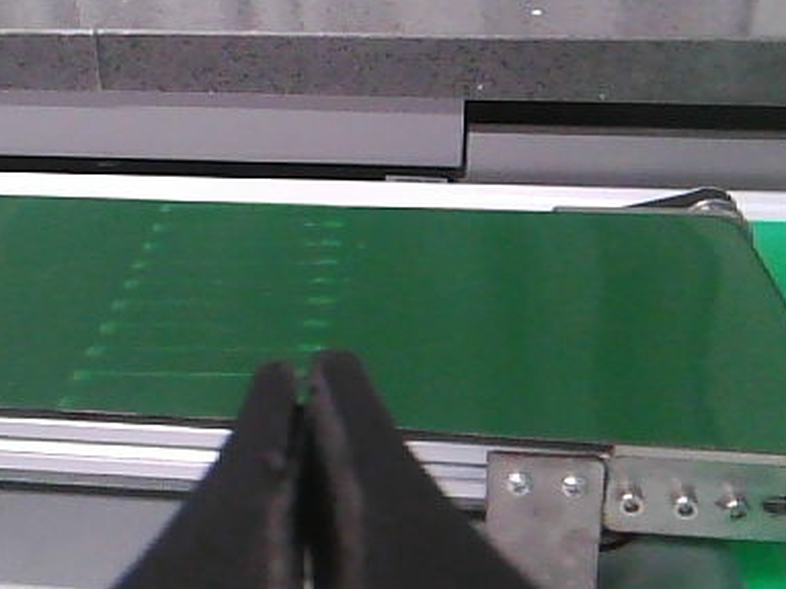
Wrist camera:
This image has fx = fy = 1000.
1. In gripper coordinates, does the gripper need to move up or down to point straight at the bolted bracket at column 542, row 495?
Down
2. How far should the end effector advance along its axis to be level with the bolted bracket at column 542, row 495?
About 5.7 in
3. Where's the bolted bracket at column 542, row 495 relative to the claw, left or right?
Right
